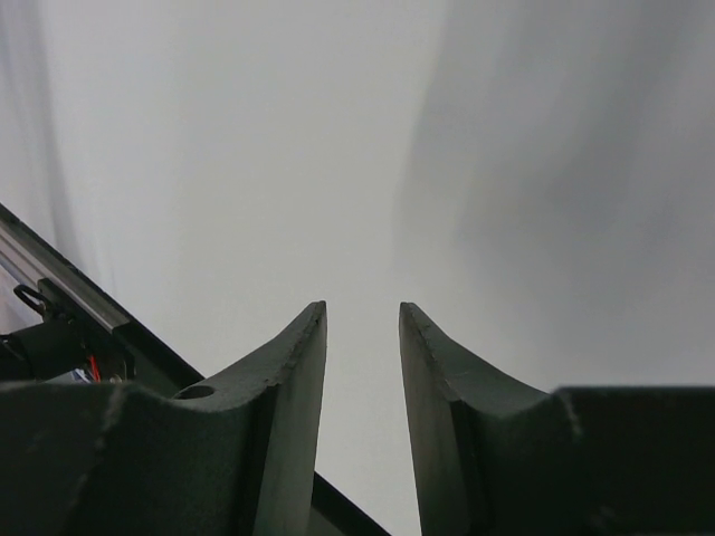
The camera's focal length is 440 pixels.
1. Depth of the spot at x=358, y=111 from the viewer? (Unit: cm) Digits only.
24.2
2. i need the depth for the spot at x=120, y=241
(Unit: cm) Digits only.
42.3
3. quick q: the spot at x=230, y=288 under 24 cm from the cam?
no
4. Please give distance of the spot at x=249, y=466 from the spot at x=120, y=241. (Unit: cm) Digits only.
42.0
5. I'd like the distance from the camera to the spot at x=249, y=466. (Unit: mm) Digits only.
66
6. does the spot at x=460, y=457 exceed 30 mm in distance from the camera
yes
